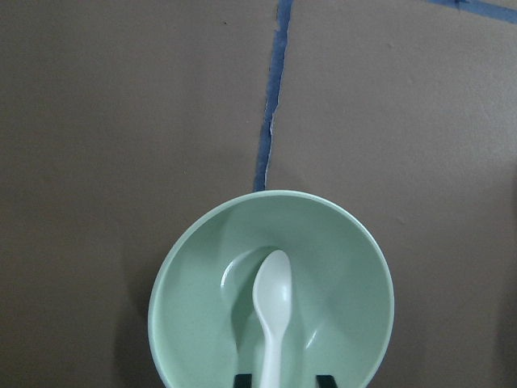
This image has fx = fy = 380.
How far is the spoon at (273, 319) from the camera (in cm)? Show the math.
True size ~ 2.0 cm
Edges: (258, 319), (290, 319)
Apparent size = 290 - 258 = 32 px
Distance = focal length * true size / apparent size = 380 * 2.0 / 32 = 23.8 cm
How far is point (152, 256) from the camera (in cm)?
24.5
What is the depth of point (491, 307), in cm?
29.1
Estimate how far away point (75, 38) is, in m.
0.232
